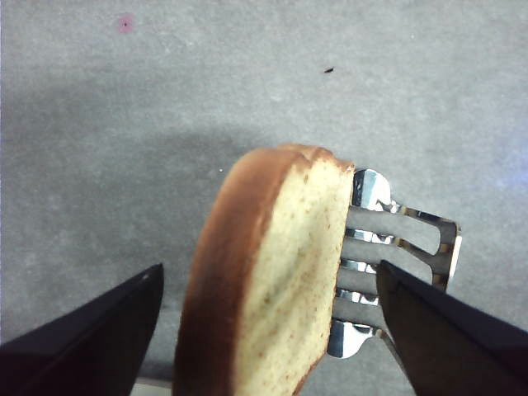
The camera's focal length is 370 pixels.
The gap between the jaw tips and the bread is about 29 millimeters.
